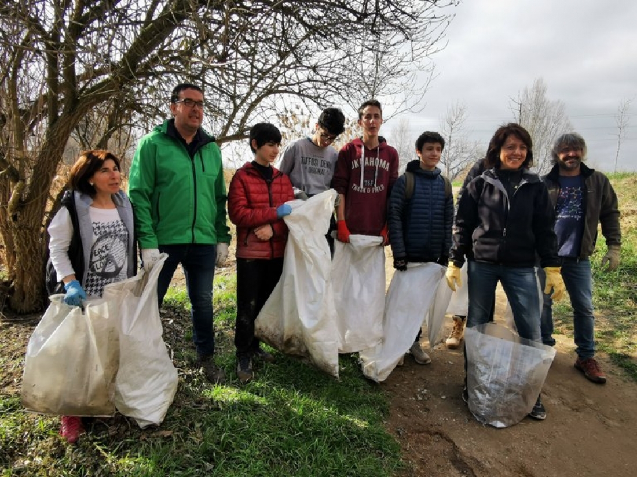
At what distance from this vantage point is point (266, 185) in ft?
8.06

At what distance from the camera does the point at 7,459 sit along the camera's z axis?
181 centimetres

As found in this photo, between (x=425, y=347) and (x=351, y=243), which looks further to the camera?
(x=425, y=347)

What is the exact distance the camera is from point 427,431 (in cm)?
237

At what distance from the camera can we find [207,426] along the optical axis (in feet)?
6.59

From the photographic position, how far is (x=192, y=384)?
2.38 meters

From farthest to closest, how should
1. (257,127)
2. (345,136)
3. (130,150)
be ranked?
(345,136) → (130,150) → (257,127)

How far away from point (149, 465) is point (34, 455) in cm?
60

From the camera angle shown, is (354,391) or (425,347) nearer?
(354,391)

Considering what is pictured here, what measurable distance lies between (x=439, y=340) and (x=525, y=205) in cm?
126

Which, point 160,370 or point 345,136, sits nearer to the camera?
point 160,370

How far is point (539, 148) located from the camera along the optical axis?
25750mm

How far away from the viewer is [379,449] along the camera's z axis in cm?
209

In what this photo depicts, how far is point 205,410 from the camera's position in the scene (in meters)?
2.13

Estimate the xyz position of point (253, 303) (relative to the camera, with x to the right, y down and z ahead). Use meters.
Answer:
(-0.44, 0.44, 2.52)

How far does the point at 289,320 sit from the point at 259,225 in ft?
2.16

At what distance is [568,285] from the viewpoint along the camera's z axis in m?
2.99

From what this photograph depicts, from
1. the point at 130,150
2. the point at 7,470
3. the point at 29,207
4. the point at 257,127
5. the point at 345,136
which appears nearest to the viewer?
the point at 7,470

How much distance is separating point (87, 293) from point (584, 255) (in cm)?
338

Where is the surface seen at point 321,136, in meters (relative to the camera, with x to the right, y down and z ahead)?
(0.02, -0.76, 2.76)

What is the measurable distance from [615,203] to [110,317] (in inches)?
142

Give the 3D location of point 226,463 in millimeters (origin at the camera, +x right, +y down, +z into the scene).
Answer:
(-450, 1100, 1810)

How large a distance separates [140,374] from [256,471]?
2.53 ft
